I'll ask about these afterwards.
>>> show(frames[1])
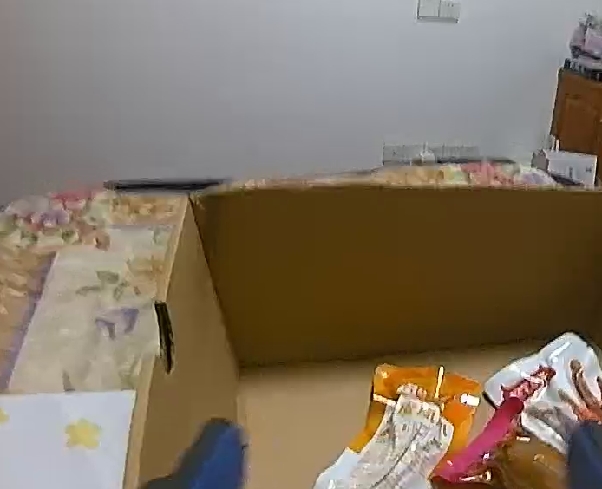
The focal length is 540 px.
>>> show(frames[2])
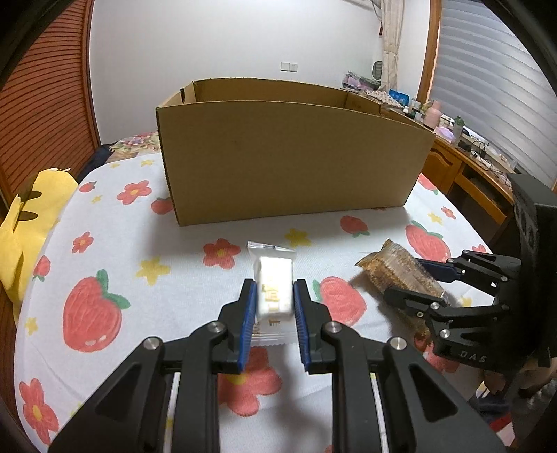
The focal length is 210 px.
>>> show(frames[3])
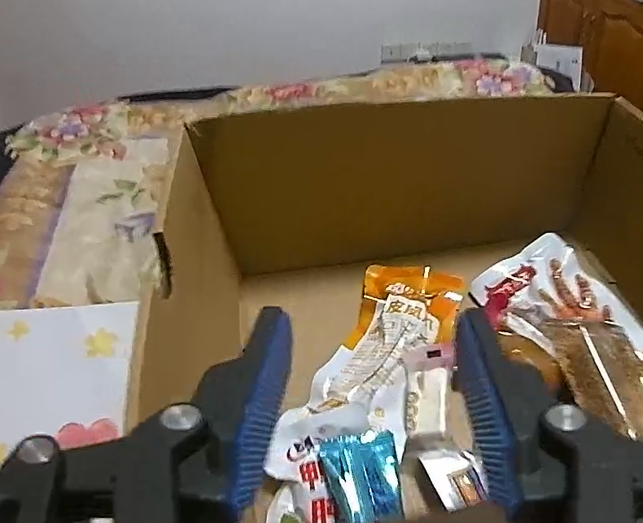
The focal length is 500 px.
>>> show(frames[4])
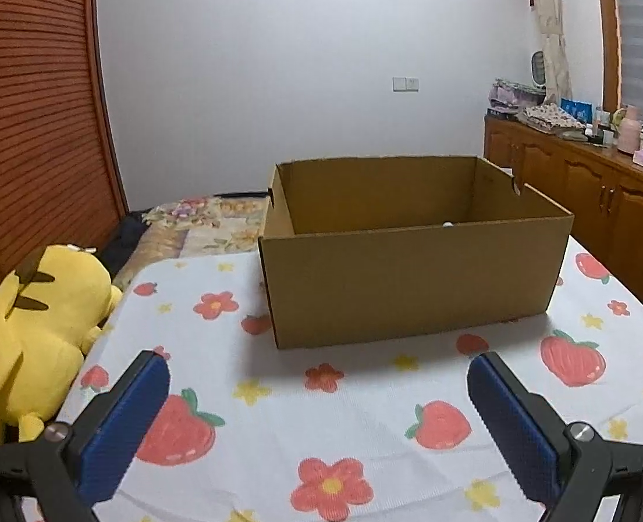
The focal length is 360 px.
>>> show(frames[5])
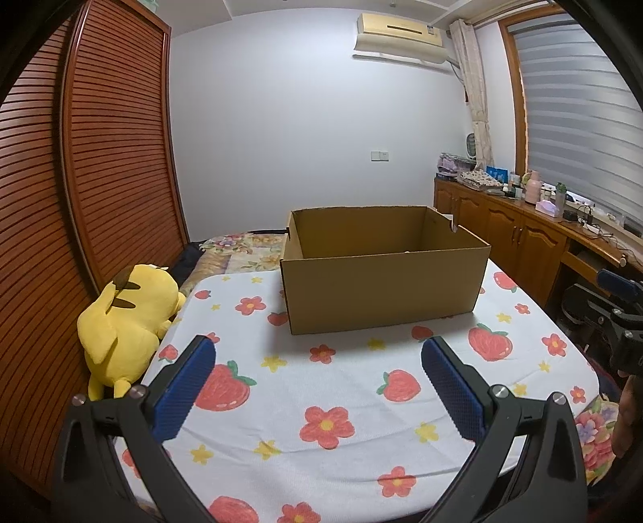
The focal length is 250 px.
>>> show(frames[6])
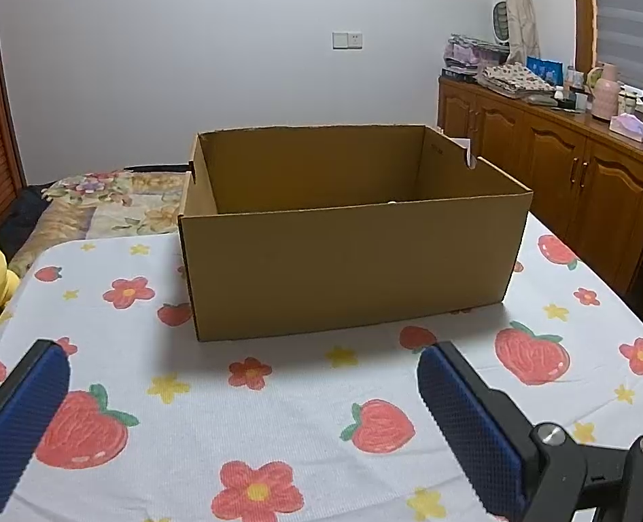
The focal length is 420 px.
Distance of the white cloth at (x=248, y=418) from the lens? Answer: 28.2cm.
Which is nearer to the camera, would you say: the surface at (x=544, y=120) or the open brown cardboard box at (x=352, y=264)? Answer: The open brown cardboard box at (x=352, y=264).
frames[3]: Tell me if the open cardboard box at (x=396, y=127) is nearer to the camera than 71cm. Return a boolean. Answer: True
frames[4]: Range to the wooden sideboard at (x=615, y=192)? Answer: 113.3cm.
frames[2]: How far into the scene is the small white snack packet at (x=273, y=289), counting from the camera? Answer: 11.7cm.
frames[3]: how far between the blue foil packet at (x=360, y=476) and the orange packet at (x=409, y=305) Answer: 12.3cm.
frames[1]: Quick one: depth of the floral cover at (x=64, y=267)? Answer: 95.8cm.
